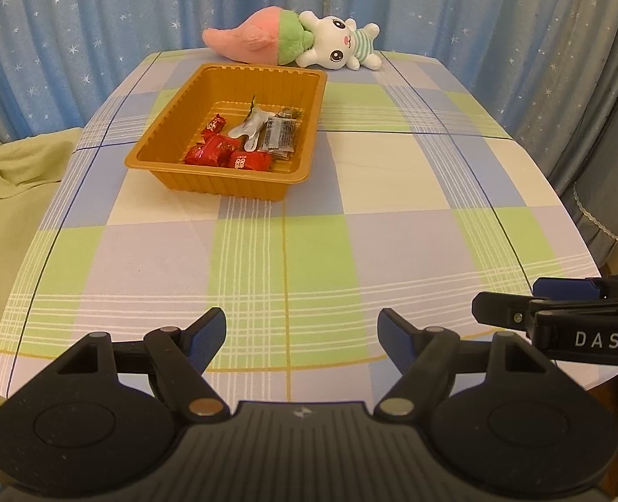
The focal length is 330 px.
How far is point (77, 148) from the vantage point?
42.6 centimetres

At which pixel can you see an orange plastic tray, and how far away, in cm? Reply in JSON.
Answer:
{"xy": [187, 111], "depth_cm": 42.2}

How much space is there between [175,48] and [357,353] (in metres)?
0.88

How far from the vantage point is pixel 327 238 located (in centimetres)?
35.4

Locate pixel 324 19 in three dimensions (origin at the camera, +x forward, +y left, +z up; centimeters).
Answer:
(54.4, -3.4, 47.1)

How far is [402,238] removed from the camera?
0.36m

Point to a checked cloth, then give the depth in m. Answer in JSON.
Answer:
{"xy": [354, 242], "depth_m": 0.353}

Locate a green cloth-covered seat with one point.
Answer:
[0,203]

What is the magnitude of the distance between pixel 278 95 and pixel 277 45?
150 mm

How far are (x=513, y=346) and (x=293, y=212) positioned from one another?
1.023 feet

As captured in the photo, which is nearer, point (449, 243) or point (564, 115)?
point (449, 243)

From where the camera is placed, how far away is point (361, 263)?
0.34 m

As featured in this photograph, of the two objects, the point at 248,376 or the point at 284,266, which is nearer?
the point at 248,376

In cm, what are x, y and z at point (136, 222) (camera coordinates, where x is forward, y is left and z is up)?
(34.8, 20.5, 3.2)

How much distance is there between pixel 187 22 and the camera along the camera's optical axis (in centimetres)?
66.6

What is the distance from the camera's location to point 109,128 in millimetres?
457

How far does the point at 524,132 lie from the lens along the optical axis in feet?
3.64

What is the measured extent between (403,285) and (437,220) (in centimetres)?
11.1

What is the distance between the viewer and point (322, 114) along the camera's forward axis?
1.641 feet

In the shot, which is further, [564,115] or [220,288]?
[564,115]
